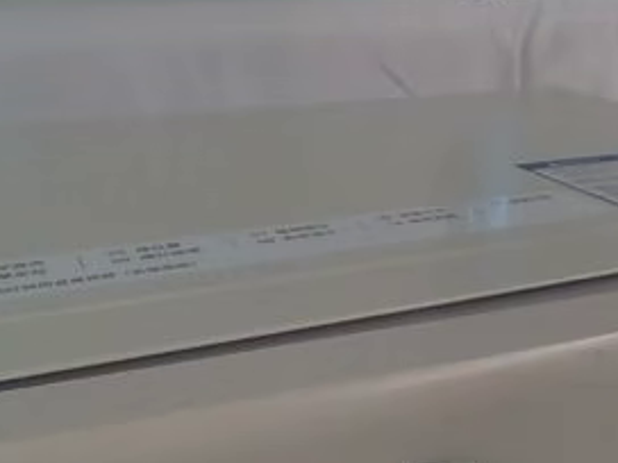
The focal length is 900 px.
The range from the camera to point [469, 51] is 56.2 cm.
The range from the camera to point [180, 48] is 50.8 cm.
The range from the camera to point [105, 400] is 16.7 cm.
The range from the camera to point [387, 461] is 17.5 cm.
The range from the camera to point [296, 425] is 16.8 cm.
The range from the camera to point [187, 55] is 51.0 cm.
